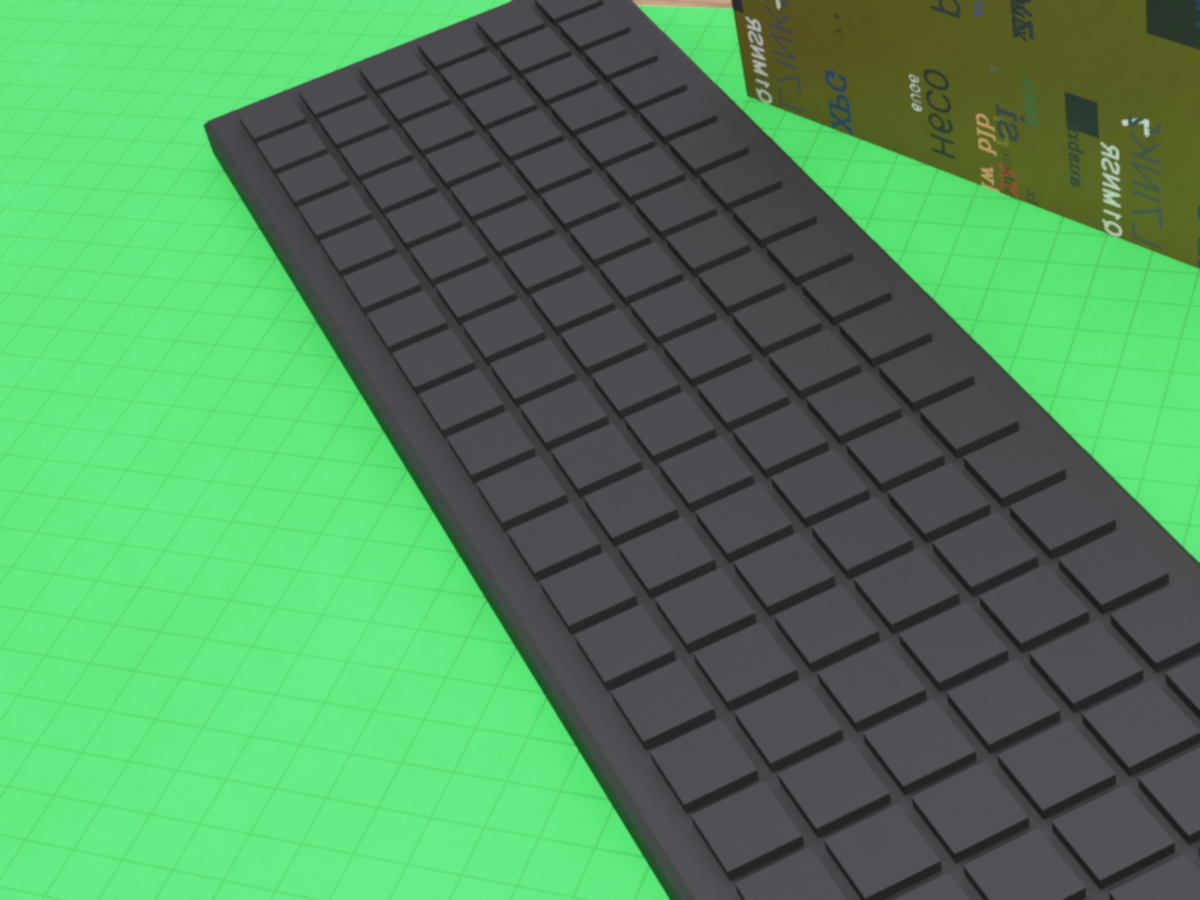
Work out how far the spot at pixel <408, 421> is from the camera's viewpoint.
55.1 cm

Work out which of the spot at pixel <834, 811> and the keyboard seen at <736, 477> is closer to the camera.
The spot at pixel <834, 811>

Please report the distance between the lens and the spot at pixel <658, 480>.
51.9 cm

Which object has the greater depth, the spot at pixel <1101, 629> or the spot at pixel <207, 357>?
The spot at pixel <207, 357>

